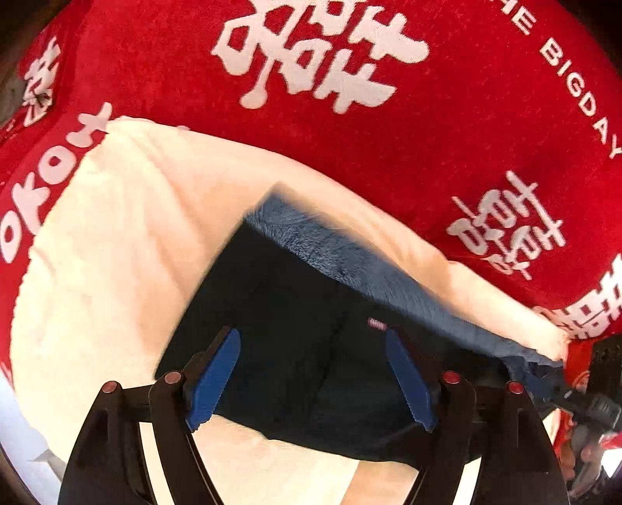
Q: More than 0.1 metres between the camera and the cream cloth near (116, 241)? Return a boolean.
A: True
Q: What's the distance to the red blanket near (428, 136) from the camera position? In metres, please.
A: The depth is 0.203 metres.
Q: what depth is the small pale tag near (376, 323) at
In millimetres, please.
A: 234 millimetres, roughly.
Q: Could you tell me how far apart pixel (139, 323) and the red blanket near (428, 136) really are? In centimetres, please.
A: My estimate is 33.6 centimetres.
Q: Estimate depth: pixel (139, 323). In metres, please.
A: Pixel (139, 323) sits about 0.172 metres away.
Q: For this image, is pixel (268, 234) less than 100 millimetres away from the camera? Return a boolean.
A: False
